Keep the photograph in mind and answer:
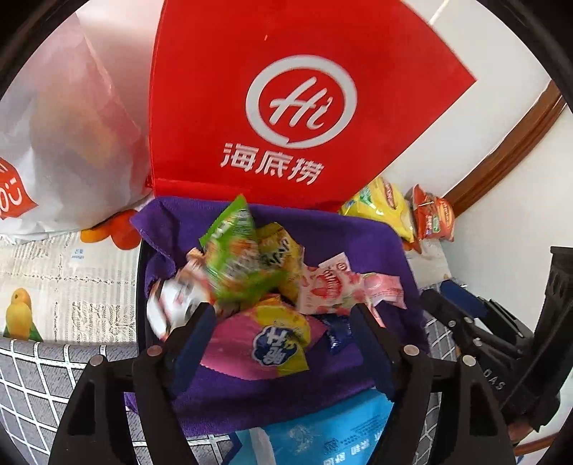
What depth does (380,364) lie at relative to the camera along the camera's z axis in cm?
7.1

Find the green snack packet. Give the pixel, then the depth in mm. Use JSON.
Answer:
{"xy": [236, 265], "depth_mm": 164}

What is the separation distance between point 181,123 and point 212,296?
0.131m

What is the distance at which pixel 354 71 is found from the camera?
0.109 meters

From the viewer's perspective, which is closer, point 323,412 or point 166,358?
point 166,358

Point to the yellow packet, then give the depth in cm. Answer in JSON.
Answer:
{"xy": [283, 258], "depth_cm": 19.4}

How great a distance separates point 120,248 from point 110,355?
10.8cm

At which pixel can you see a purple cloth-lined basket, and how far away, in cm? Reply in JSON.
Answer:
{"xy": [340, 233], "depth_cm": 28.7}

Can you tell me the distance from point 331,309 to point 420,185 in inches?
16.60

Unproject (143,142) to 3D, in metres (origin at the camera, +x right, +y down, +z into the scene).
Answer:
(-0.152, -0.115, 0.185)

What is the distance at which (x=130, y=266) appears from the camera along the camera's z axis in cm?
18.1

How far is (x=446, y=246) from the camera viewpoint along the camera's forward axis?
53.9 centimetres

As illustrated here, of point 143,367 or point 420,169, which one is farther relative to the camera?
point 420,169

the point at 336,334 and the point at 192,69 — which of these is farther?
the point at 336,334

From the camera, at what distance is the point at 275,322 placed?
0.488 feet

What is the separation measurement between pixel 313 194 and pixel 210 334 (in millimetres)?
181

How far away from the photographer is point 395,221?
0.332m

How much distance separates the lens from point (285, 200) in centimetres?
23.5

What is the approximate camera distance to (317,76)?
11.5cm

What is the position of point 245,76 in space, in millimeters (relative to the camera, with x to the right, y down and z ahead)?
(-24, -113, 111)

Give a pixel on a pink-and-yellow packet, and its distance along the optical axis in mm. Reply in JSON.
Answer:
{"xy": [265, 336], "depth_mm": 140}
